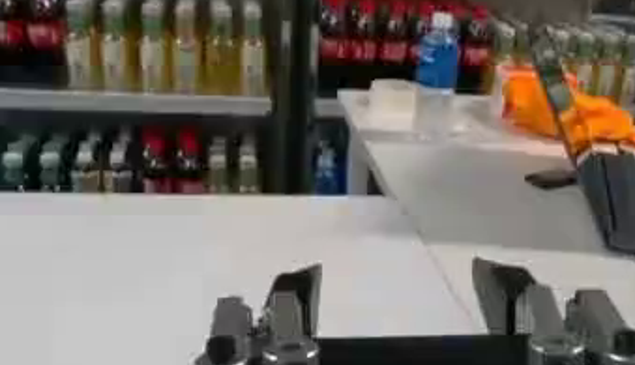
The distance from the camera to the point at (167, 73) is 5 feet.
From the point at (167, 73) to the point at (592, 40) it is 3 feet.
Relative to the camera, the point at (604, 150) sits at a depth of 3 feet.
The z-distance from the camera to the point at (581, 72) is 5 feet.
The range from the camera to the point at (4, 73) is 5 feet.
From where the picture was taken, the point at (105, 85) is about 5 feet away.
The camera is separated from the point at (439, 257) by 2 feet.
